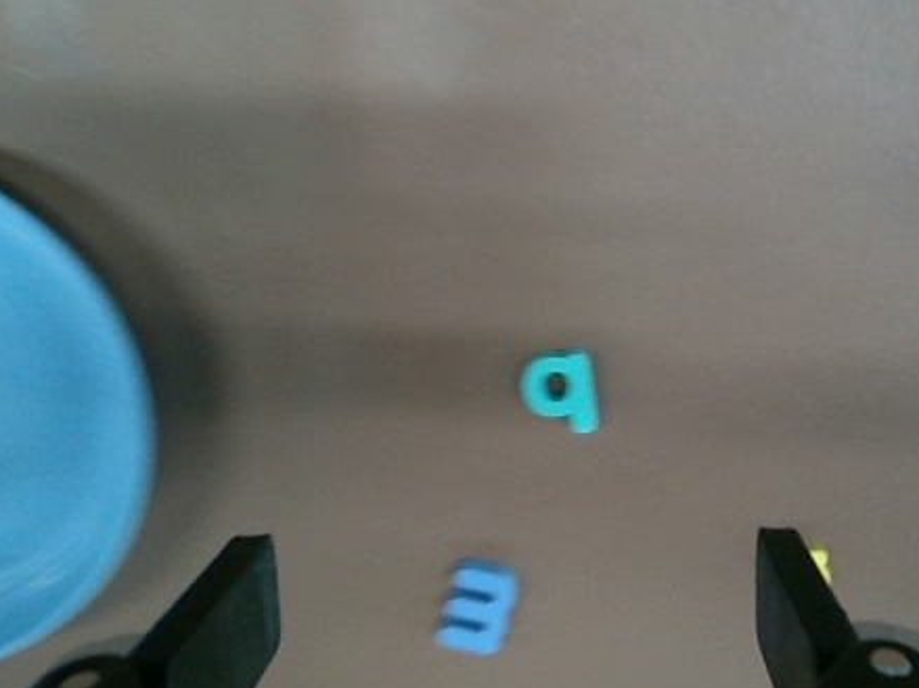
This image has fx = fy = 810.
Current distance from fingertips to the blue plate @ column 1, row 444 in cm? The gap is 24.1 centimetres.
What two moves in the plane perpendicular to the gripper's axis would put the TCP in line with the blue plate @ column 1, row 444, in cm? Go 20.1 centimetres to the left and 2.5 centimetres down.
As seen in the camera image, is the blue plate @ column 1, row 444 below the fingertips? No.
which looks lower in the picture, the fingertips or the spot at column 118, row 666 In the picture, the spot at column 118, row 666 appears lower than the fingertips.
